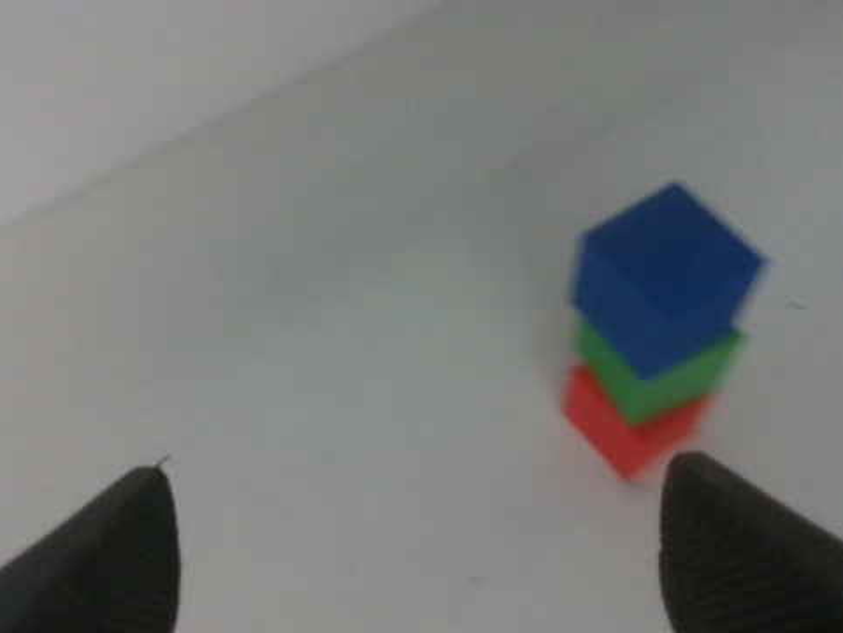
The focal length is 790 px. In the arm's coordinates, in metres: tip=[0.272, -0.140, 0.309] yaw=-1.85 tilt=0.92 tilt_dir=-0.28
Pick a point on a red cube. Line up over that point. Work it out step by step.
Red cube: pixel (622, 424)
Spot straight below the gripper: below the image
Error right in the image ≈ 0.104 m
Error up in the image ≈ 0.121 m
Image right, in the arm's axes = (cos(yaw), sin(yaw)) = (cos(-1.85), sin(-1.85)) = (-0.276, -0.961)
Image up, in the arm's axes = (-sin(yaw), cos(yaw)) = (0.961, -0.276)
Move = error right × image right + error up × image up = 0.104 × (-0.276, -0.961) + 0.121 × (0.961, -0.276) = (0.088, -0.133) m
Goal = tip + move = (0.272, -0.140) + (0.088, -0.133) = (0.360, -0.273) m
Distance to move = √(0.088² + (-0.133)²) = 0.159 m
Lined up already (within 0.02 m)? 0.159 ≥ 0.02, so no
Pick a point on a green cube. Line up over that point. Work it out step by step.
Green cube: pixel (666, 378)
Spot straight below the gripper: below the image
Error right in the image ≈ 0.113 m
Error up in the image ≈ 0.122 m
Image right, in the arm's axes = (cos(yaw), sin(yaw)) = (cos(-1.85), sin(-1.85)) = (-0.276, -0.961)
Image up, in the arm's axes = (-sin(yaw), cos(yaw)) = (0.961, -0.276)
Move = error right × image right + error up × image up = 0.113 × (-0.276, -0.961) + 0.122 × (0.961, -0.276) = (0.086, -0.142) m
Goal = tip + move = (0.272, -0.140) + (0.086, -0.142) = (0.358, -0.282) m
Distance to move = √(0.086² + (-0.142)²) = 0.166 m
Lined up already (within 0.02 m)? 0.166 ≥ 0.02, so no
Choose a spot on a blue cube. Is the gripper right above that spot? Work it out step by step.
Blue cube: pixel (666, 280)
Spot straight below the gripper: below the image
Error right in the image ≈ 0.103 m
Error up in the image ≈ 0.139 m
Image right, in the arm's axes = (cos(yaw), sin(yaw)) = (cos(-1.85), sin(-1.85)) = (-0.276, -0.961)
Image up, in the arm's axes = (-sin(yaw), cos(yaw)) = (0.961, -0.276)
Move = error right × image right + error up × image up = 0.103 × (-0.276, -0.961) + 0.139 × (0.961, -0.276) = (0.105, -0.137) m
Goal = tip + move = (0.272, -0.140) + (0.105, -0.137) = (0.377, -0.277) m
Distance to move = √(0.105² + (-0.137)²) = 0.173 m
Lined up (within 0.02 m)? 0.173 ≥ 0.02, so no
